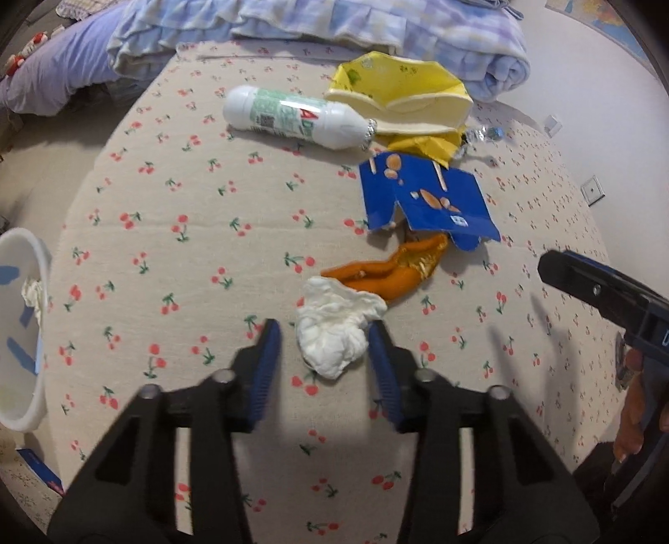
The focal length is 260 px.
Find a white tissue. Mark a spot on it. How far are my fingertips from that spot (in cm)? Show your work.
Where the fingertips would meet: pixel (323, 330), depth ~ 13.1 cm
White tissue: pixel (335, 314), depth ~ 11.9 cm
Ahead = object depth - fingertip depth = 11.9 - 13.1 = -1.2 cm
Right of the fingertips ~ 0.6 cm
Down from the fingertips ~ -1.1 cm
Straight-line distance = sqrt(ahead**2 + right**2 + down**2) = sqrt((-1.2)**2 + 0.6**2 + (-1.1)**2) = 1.7 cm
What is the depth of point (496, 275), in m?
0.17
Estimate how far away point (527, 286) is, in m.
0.18
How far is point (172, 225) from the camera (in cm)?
13.7
